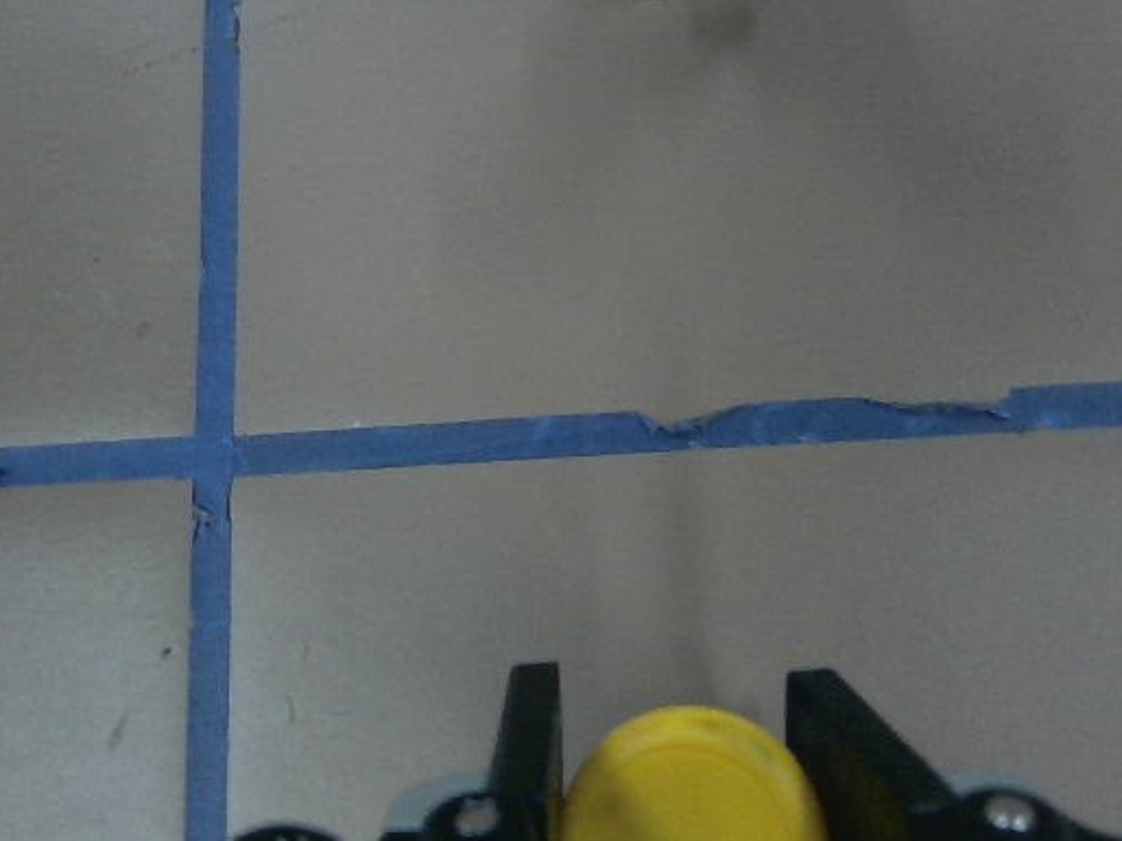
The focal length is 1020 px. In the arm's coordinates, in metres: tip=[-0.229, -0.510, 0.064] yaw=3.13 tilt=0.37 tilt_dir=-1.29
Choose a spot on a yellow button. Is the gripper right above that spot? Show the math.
Yellow button: at (690, 798)
Going straight down, the gripper lands at: (679, 726)
Offset right in the image ~ 0.002 m
Offset up in the image ~ -0.007 m
Image right, in the arm's axes = (cos(yaw), sin(yaw)) = (cos(3.13), sin(3.13)) = (-1.000, 0.012)
Image up, in the arm's axes = (-sin(yaw), cos(yaw)) = (-0.012, -1.000)
Move = offset right * image right + offset up * image up = 0.002 * (-1.000, 0.012) + (-0.007) * (-0.012, -1.000) = (-0.002, 0.007) m
Goal = tip + move = (-0.229, -0.510) + (-0.002, 0.007) = (-0.231, -0.503) m
Length of the move = sqrt((-0.002)**2 + 0.007**2) = 0.007 m
Lined up (within 0.02 m)? 0.007 < 0.02, so yes
